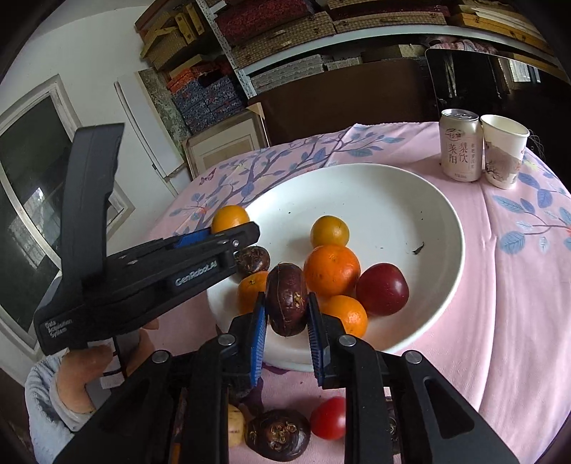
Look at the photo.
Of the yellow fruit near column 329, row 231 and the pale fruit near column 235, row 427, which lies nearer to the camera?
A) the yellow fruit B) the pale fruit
B
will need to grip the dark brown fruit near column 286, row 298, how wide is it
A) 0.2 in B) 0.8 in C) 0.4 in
B
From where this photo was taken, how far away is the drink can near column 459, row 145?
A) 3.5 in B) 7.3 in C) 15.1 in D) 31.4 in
B
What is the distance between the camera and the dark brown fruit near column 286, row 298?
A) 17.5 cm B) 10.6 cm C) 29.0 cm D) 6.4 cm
B
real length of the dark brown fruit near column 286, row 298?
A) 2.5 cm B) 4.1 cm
B
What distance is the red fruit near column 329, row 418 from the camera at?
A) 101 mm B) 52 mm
A
